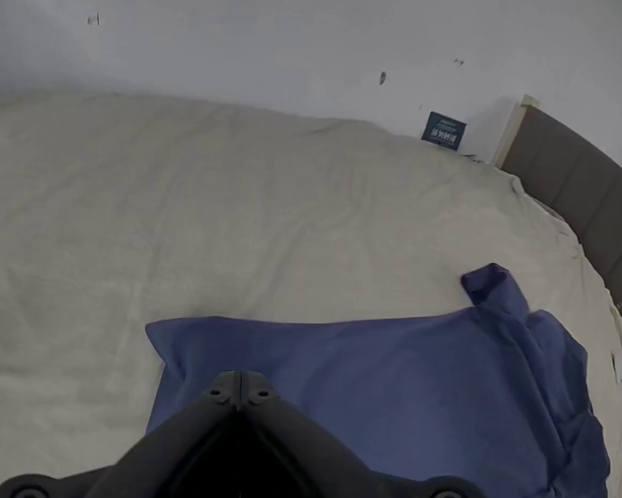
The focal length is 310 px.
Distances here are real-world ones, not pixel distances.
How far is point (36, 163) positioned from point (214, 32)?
67.9 cm

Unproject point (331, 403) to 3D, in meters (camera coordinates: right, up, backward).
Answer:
(0.024, -0.142, -0.262)

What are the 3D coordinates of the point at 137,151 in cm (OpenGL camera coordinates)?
(-31.8, 18.5, -48.8)

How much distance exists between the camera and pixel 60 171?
15.03 inches

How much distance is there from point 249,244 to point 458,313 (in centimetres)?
30.2

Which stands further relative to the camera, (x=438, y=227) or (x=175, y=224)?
(x=438, y=227)

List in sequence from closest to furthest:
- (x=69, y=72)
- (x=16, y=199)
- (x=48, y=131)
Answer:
(x=16, y=199), (x=48, y=131), (x=69, y=72)

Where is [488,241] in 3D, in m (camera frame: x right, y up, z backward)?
(0.376, 0.012, -0.584)

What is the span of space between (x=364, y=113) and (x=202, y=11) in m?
0.638

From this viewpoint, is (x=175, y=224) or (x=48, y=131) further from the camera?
(x=48, y=131)

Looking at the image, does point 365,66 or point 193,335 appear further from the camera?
point 365,66

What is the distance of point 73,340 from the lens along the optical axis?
0.214 meters

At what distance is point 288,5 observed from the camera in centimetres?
73.9

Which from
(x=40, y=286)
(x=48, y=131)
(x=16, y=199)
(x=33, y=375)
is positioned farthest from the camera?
(x=48, y=131)

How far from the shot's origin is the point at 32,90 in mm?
698

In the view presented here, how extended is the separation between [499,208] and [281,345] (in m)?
0.726

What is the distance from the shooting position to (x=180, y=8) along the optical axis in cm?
68.2

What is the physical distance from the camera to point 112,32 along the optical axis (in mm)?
671

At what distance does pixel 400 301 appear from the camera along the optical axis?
15.28 inches

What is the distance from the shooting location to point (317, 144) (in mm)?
717

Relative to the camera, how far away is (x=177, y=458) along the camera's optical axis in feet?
0.186

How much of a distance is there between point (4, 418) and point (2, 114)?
2.912ft

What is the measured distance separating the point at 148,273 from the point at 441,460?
1.209 ft
